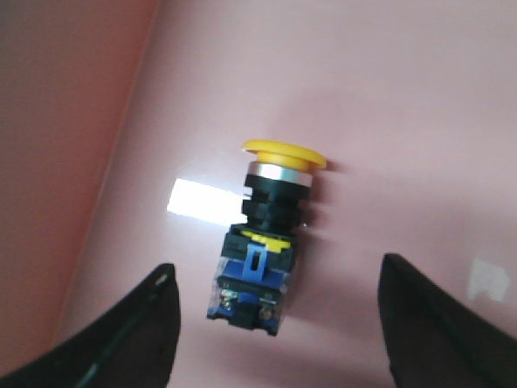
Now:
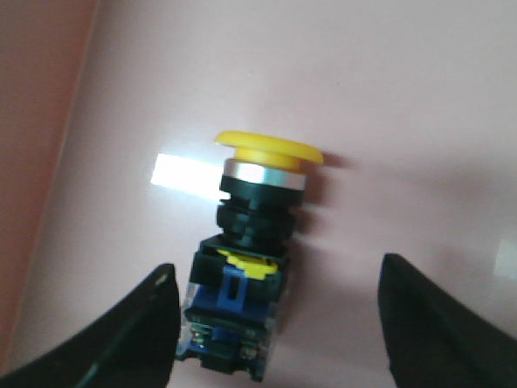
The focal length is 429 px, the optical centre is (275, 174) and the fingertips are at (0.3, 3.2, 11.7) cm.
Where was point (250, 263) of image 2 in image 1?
[270, 239]
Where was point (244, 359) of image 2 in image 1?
[262, 319]
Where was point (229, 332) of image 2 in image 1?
[251, 296]
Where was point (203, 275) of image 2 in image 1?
[232, 251]
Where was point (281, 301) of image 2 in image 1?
[293, 273]
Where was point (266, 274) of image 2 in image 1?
[282, 248]
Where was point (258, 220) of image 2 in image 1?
[275, 209]
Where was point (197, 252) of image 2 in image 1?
[228, 233]
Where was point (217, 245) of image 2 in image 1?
[243, 228]
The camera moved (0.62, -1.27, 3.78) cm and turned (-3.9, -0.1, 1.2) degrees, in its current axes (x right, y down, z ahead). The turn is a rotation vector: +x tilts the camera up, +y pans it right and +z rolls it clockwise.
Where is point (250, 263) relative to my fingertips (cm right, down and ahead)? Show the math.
Match in image 1: (270, 239)
Lens distortion: small
With the camera's turn undone = (270, 239) rotated by (3.9, 0.1, -1.2) degrees = (272, 209)
Shift in y = 209 - 263 = -54 px
Pixels from centre = 209 - 174 = 35 px
Depth = (focal length · move down - pixels from centre · move ahead) / shift = (429 · (-1.27) - 35 · 3.78) / (-54) = (-544.83 - 132.3) / (-54) = -677.13 / (-54) = 12.5 cm
Right of the camera = (x - centre x) · depth / focal length = (250 - 275) · 12.5 / 429 = -0.7 cm
Down from the camera = (y - centre y) · depth / focal length = (263 - 174) · 12.5 / 429 = 2.6 cm
From the fingertips = (right, down, depth) - fingertips = (-0.7, 2.6, 12.5) - (0.3, 3.2, 11.7) = (-1.0, -0.6, 0.8) cm
Is that point where the fingertips would close? maybe
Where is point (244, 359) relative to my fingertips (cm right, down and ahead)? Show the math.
Match in image 1: (262, 319)
Lens distortion: small
With the camera's turn undone = (262, 319) rotated by (3.9, 0.1, -1.2) degrees = (266, 287)
Shift in y = 287 - 359 = -72 px
Pixels from centre = 287 - 174 = 113 px
Depth = (focal length · move down - pixels from centre · move ahead) / shift = (429 · (-1.27) - 113 · 3.78) / (-72) = (-544.83 - 427.14) / (-72) = -971.97 / (-72) = 13.5 cm
Right of the camera = (x - centre x) · depth / focal length = (244 - 275) · 13.5 / 429 = -1.0 cm
Down from the camera = (y - centre y) · depth / focal length = (359 - 174) · 13.5 / 429 = 5.8 cm
From the fingertips = (right, down, depth) - fingertips = (-1.0, 5.8, 13.5) - (0.3, 3.2, 11.7) = (-1.3, 2.6, 1.8) cm
Is that point where the fingertips would close? no
